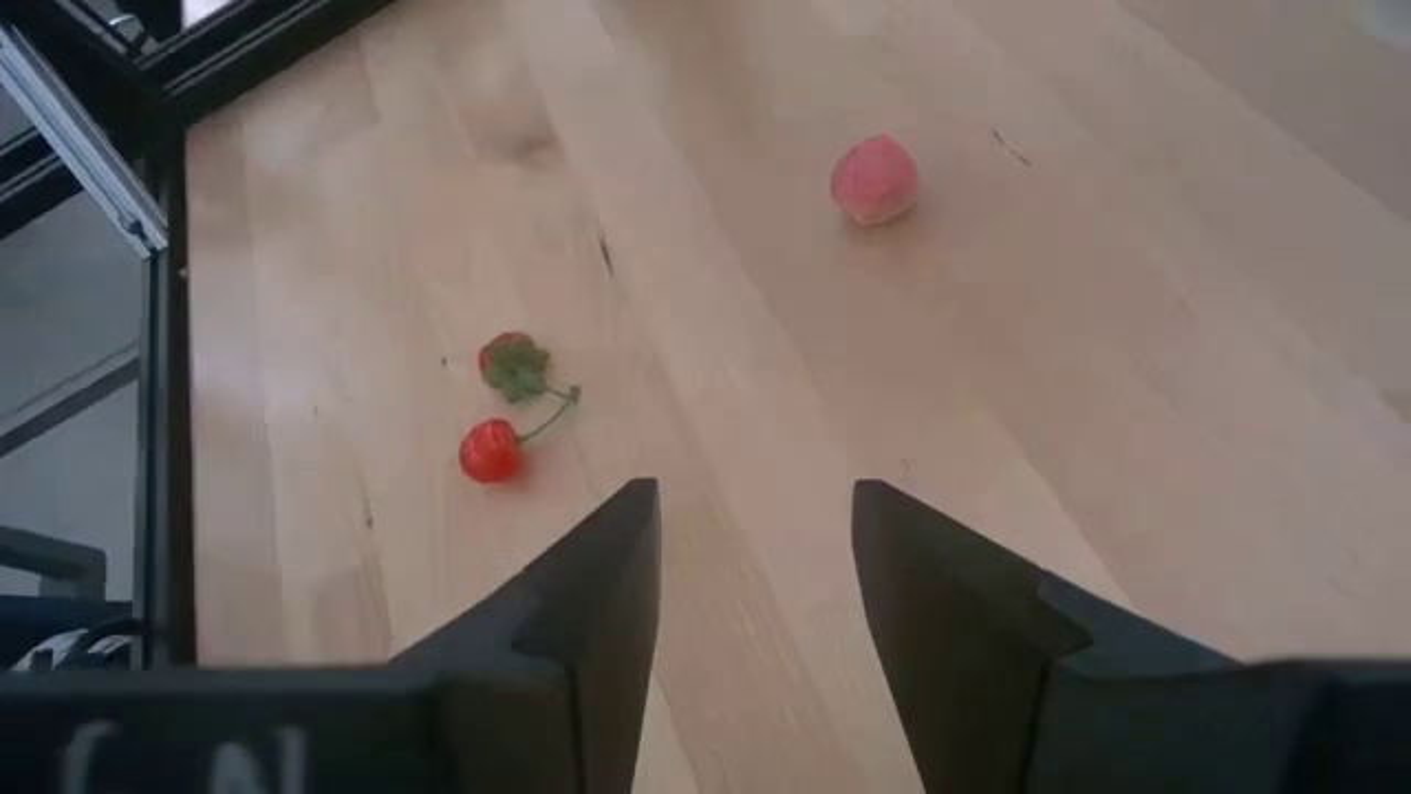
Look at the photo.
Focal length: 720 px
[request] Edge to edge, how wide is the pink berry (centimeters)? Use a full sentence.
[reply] Width-wise, the pink berry comes in at 3.0 cm.
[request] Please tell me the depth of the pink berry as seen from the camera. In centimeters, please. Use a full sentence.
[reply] The estimated depth of the pink berry from the camera is 26.6 cm.
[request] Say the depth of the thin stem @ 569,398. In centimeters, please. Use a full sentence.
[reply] The z-distance from the camera to the thin stem @ 569,398 is 29.6 cm.
